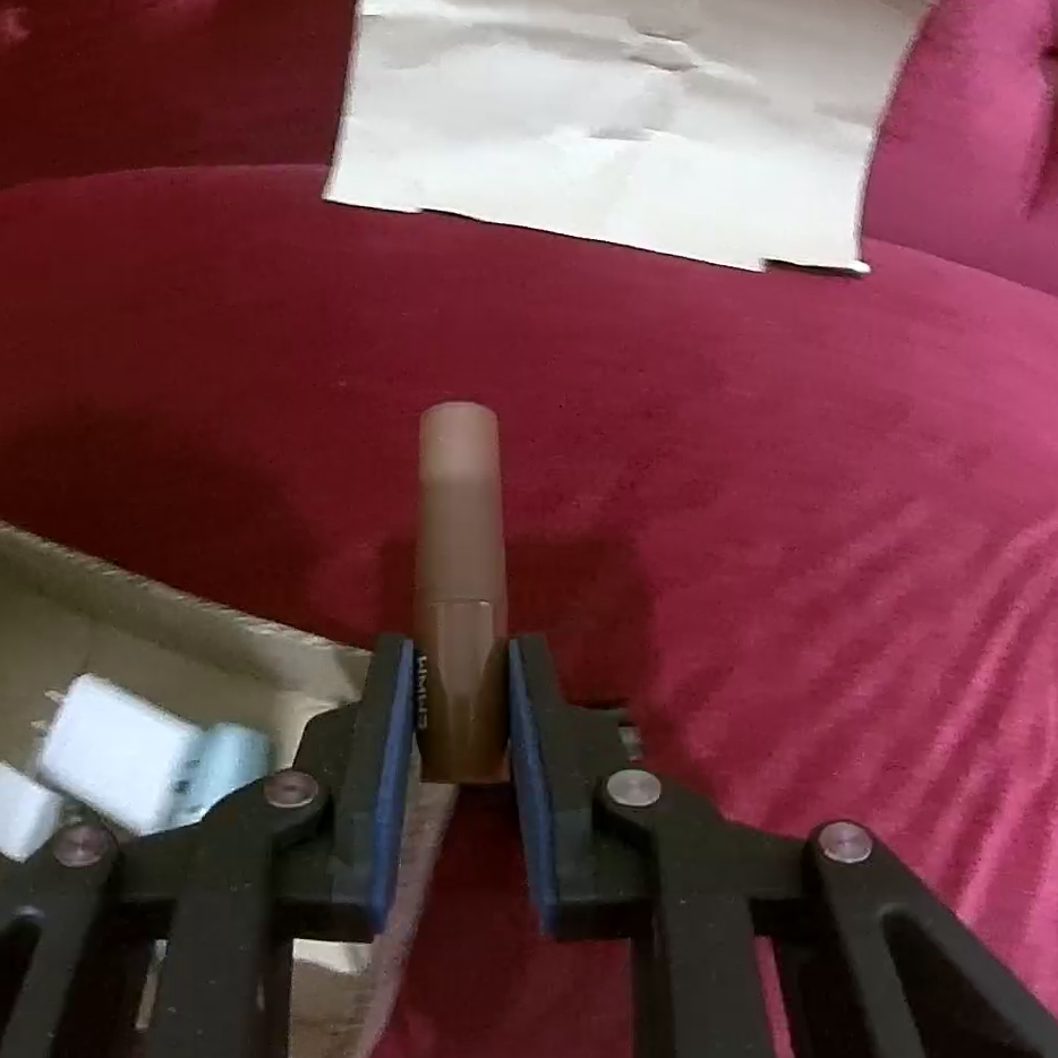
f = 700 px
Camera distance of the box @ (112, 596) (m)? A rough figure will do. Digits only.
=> 0.21
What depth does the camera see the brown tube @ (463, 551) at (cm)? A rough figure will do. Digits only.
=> 13
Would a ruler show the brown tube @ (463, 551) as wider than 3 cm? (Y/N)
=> N
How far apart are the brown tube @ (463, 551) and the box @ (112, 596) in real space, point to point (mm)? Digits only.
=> 143
